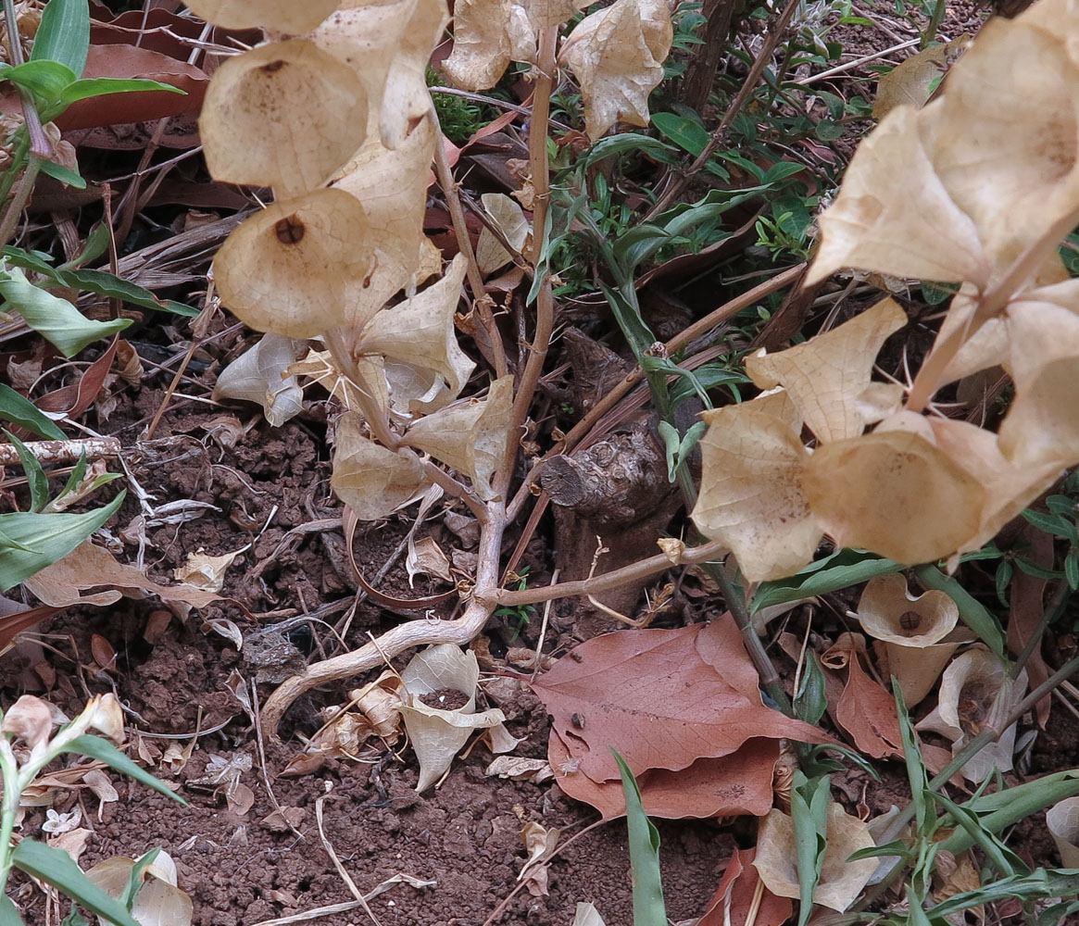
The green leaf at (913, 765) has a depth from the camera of 0.32 m.
